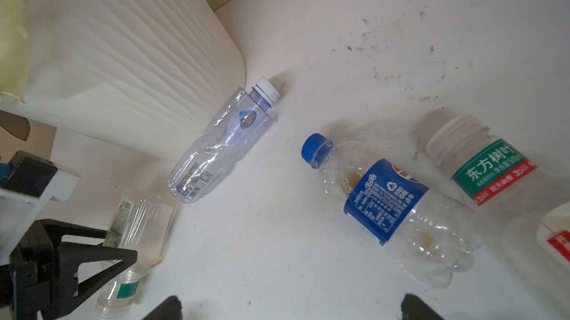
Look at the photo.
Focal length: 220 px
(1) If a sheet slid horizontally across the camera's lens and covered the blue-capped bottle located at x=425, y=228 before the Pocari Sweat bottle located at x=241, y=121, which side did it come in from, left or right? Answer in JSON.
Solution: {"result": "right"}
(2) In the camera's view, which way would the Pocari Sweat bottle located at x=241, y=121 need to slide to line up with the blue-capped bottle located at x=425, y=228: right or left? Answer in JSON.
Solution: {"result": "right"}
(3) If you pan a magnifier downward starting at the photo's top edge, which of the blue-capped bottle located at x=425, y=228 or the Pocari Sweat bottle located at x=241, y=121 does it pass over first? Answer in JSON.
Solution: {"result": "the Pocari Sweat bottle"}
